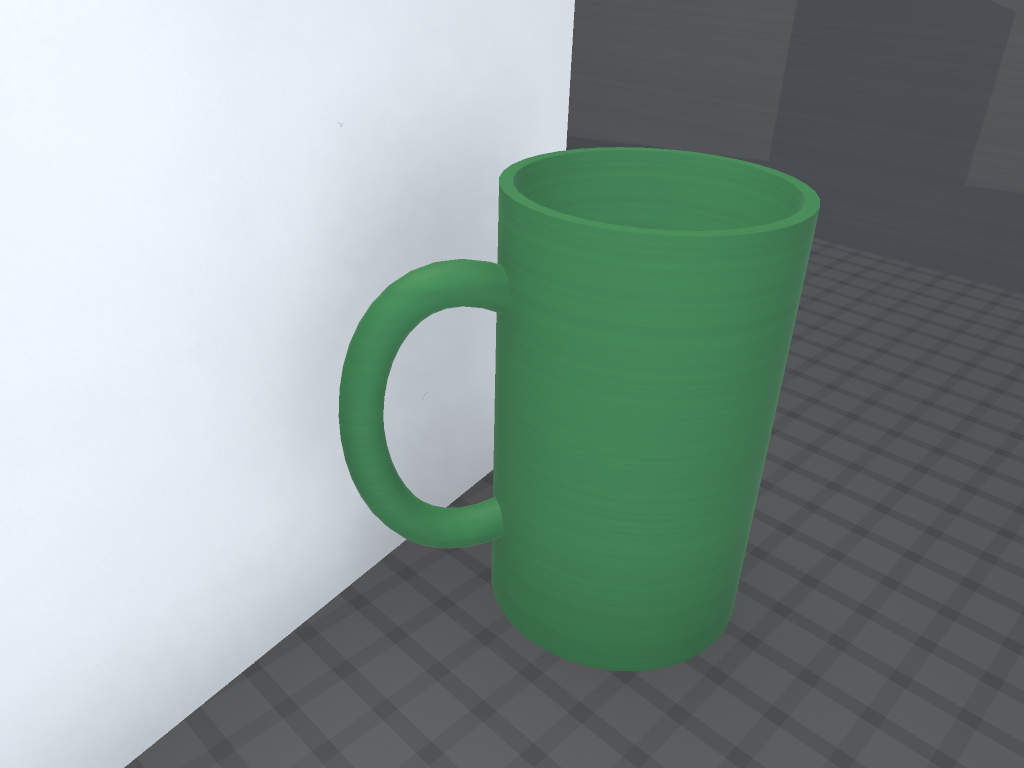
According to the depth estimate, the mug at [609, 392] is 162 millimetres from the camera.
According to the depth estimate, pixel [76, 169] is 127 millimetres from the camera.
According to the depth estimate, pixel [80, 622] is 152 millimetres from the camera.
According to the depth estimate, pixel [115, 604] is 158 millimetres from the camera.
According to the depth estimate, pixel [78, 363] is 136 millimetres from the camera.
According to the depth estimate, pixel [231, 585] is 183 millimetres from the camera.
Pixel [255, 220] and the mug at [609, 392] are 77 millimetres apart.
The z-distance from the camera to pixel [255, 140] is 153 millimetres.
